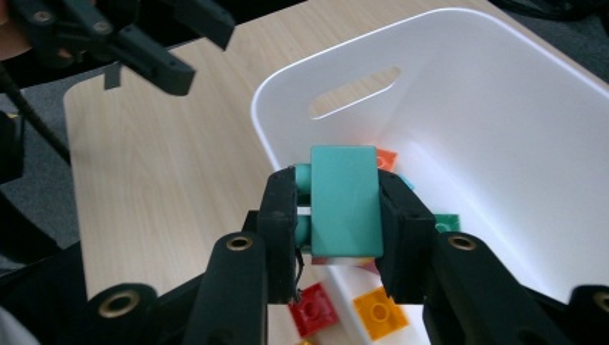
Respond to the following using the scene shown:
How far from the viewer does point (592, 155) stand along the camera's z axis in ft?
0.621

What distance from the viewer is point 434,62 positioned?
0.820 ft

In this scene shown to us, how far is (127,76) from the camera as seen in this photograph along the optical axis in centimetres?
42.0

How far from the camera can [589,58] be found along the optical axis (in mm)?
1222

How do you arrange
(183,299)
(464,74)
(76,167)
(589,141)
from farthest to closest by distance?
(76,167) → (464,74) → (589,141) → (183,299)

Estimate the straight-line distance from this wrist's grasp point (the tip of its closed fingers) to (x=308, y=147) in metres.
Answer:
0.162

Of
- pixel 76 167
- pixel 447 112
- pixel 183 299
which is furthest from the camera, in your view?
pixel 76 167

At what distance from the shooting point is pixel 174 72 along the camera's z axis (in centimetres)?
16.5

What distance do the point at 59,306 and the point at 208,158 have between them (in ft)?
0.749

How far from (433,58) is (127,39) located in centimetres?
21.4

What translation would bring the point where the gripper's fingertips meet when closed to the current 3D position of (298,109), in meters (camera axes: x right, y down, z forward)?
(-0.013, -0.052, 0.117)

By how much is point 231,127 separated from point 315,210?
29.7cm

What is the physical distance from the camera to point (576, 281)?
23.0 centimetres

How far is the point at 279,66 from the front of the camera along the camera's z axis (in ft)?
1.351

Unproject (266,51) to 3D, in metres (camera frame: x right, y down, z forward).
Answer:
(-0.051, -0.166, 0.428)

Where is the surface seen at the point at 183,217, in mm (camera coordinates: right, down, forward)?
(-121, 46, 313)

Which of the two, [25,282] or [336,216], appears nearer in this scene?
[336,216]

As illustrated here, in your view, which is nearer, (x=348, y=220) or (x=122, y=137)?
(x=348, y=220)

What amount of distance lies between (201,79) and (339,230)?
0.378 m

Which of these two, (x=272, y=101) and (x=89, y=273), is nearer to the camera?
(x=272, y=101)

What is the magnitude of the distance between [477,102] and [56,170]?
1.336 metres

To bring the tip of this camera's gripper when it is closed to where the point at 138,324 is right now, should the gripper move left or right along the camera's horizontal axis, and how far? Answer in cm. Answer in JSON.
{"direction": "left", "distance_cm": 3.8}

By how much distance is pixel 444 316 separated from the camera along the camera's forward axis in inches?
2.67

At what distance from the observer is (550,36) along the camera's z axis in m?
1.295

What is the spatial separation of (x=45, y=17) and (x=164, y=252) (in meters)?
0.213

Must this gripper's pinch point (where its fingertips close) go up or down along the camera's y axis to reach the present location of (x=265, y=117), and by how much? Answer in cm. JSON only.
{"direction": "up", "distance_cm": 4.1}

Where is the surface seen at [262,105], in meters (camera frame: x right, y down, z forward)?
(-0.026, -0.041, 0.192)
